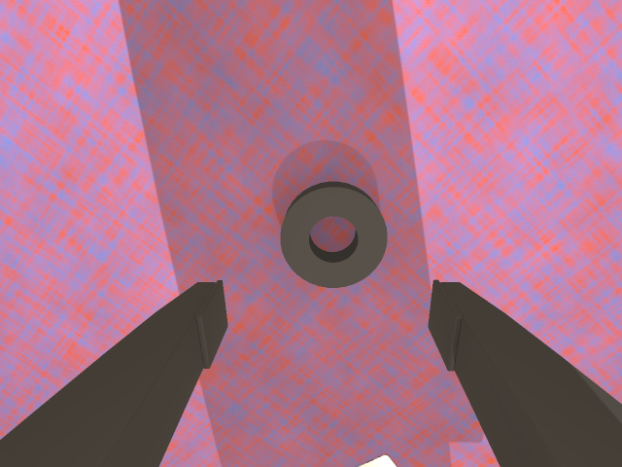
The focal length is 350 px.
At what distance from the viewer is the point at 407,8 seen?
0.658 feet

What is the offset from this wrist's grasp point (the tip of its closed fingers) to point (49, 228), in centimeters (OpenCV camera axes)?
(-19.3, -2.6, 13.8)

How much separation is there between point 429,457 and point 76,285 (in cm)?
32.8

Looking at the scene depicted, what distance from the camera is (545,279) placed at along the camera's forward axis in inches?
9.94

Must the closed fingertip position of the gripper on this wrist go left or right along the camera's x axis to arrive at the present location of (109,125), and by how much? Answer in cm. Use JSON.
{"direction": "left", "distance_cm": 13.6}

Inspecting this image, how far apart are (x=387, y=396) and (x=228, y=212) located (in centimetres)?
19.8

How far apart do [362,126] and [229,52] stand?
9.2 centimetres

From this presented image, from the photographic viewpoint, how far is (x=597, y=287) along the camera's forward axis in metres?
0.253

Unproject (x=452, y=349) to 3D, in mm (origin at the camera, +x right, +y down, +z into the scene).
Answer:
(37, 31, 92)

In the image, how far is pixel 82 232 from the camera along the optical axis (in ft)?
0.824

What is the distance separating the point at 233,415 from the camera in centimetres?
30.2

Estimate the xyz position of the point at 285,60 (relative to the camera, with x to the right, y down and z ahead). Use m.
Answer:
(-0.016, -0.104, 0.211)

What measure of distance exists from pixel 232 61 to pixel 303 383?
244 mm

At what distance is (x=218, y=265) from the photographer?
256 mm

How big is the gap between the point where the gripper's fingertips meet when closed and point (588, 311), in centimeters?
25.2

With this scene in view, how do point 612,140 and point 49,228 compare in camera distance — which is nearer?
point 612,140

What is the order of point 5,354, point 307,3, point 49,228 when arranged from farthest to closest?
point 5,354 → point 49,228 → point 307,3

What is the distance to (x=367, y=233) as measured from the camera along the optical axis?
22.5 cm

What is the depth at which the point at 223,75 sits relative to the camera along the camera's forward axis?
215mm

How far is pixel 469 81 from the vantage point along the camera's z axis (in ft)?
0.696

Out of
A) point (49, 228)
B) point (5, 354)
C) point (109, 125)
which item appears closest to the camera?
point (109, 125)

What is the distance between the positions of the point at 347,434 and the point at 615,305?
233 mm

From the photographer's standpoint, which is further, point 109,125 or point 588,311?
point 588,311

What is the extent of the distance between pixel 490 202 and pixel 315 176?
0.391 feet

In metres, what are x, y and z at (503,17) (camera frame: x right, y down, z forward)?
(0.111, -0.124, 0.201)

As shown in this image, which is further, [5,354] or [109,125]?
[5,354]

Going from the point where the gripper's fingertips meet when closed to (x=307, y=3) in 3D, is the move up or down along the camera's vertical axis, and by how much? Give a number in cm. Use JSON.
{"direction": "up", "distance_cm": 15.5}
